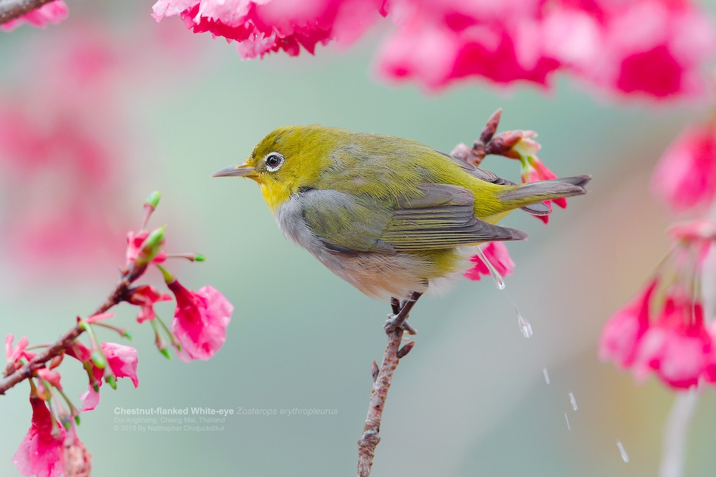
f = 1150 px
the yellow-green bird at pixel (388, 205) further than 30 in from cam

nope

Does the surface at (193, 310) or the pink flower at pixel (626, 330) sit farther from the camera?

The farther one is the pink flower at pixel (626, 330).

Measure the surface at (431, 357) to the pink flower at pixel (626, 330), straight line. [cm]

Somewhere around 14.6 cm.

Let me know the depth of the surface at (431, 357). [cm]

About 43.8 cm.

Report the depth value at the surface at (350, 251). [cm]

Around 32.2 cm.

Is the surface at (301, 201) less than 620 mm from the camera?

yep

